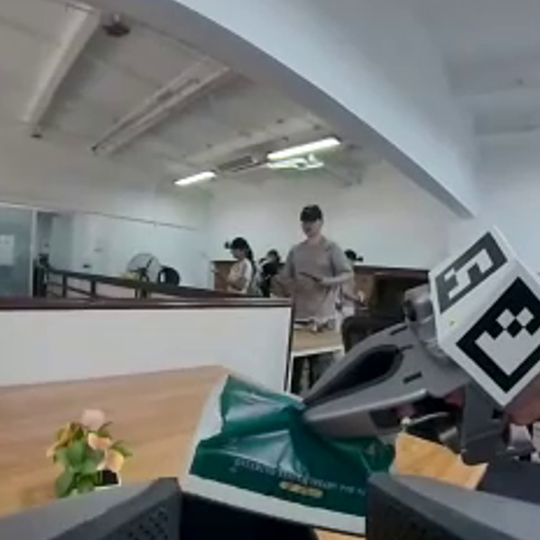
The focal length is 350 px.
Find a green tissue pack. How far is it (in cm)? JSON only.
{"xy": [257, 459], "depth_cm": 22.9}
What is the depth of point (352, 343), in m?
1.32
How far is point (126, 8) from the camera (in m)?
1.14
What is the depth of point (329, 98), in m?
1.85
